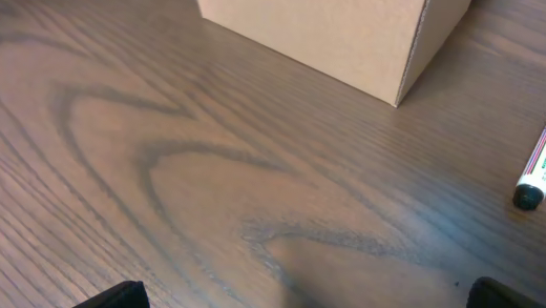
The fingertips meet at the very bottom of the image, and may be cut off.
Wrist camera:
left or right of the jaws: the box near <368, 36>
Right!
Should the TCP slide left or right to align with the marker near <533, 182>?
Pretty sure it's right.
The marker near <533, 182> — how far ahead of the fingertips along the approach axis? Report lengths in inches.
The marker near <533, 182>: 4.1 inches.
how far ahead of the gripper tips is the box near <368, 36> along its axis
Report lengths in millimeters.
I'd say 155 millimeters.
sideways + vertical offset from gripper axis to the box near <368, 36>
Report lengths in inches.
Shift 1.5 inches right and 2.6 inches up.
